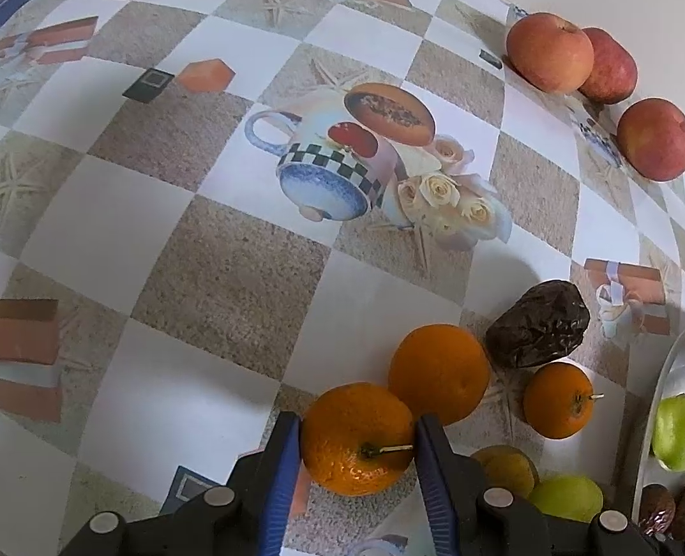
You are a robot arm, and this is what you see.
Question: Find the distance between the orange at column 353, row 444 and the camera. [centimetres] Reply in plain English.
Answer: Along the camera's viewing axis, the orange at column 353, row 444 is 10.5cm out.

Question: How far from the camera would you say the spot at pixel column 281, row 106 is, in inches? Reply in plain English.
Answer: From the lens, the spot at pixel column 281, row 106 is about 7.5in away.

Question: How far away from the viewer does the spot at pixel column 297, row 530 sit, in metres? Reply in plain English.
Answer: The camera is separated from the spot at pixel column 297, row 530 by 0.127m.

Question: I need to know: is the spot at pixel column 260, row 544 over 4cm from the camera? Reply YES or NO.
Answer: YES.

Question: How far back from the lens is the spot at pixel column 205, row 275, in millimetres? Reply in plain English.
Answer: Seen from the camera, the spot at pixel column 205, row 275 lies at a depth of 154mm.

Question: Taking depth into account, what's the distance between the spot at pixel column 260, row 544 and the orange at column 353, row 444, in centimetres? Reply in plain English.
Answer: The 3D distance between the spot at pixel column 260, row 544 and the orange at column 353, row 444 comes to 4.6cm.

